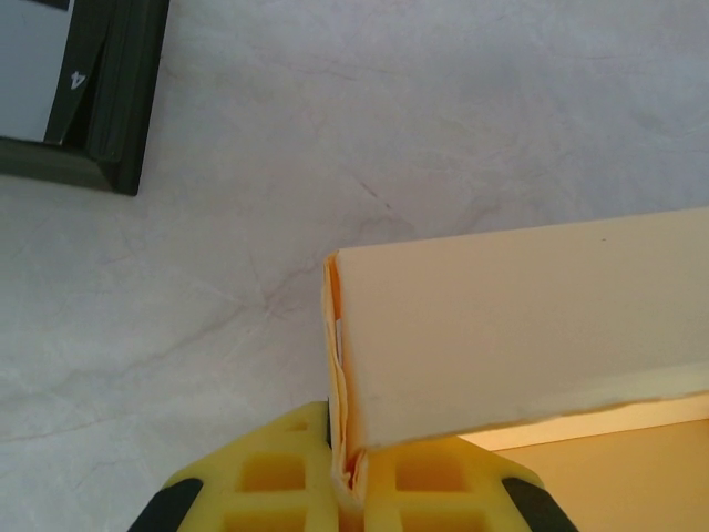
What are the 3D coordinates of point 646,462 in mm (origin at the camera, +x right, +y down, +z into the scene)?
(98, 64, 142)

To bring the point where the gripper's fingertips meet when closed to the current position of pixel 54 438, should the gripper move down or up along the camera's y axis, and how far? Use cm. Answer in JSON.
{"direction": "down", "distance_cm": 2.2}

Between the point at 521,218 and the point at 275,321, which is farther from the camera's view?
the point at 521,218

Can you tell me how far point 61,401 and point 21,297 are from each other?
3.8 centimetres

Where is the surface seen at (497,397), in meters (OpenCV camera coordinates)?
(0.022, 0.019, 0.063)

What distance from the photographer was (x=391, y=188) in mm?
198

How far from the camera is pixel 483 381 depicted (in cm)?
6.4

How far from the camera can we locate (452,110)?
0.214 metres

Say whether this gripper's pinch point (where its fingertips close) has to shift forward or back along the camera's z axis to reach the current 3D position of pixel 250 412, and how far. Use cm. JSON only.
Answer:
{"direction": "forward", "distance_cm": 7.4}

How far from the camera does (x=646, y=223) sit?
0.293 feet

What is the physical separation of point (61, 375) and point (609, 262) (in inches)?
6.54

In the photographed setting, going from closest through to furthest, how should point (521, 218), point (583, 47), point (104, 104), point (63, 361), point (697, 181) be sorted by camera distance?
point (104, 104) < point (63, 361) < point (521, 218) < point (583, 47) < point (697, 181)

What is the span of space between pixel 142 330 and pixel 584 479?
0.523 ft

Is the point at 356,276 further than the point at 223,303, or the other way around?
the point at 223,303

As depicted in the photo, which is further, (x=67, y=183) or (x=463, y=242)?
(x=67, y=183)

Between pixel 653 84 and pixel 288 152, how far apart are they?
23.8cm

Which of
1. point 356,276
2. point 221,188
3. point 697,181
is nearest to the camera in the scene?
point 356,276

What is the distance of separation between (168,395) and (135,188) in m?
0.077

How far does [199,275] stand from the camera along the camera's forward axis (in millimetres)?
166

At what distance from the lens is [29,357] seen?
145 mm

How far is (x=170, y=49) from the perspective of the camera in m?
0.171

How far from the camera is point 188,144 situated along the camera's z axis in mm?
170

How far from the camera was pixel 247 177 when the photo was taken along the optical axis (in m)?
0.176

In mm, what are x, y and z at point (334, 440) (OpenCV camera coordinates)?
(-2, 25, 63)

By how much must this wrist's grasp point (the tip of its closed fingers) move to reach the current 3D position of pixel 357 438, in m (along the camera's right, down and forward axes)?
(0.000, -0.011, -0.032)

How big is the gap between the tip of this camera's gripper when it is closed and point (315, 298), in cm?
9.1
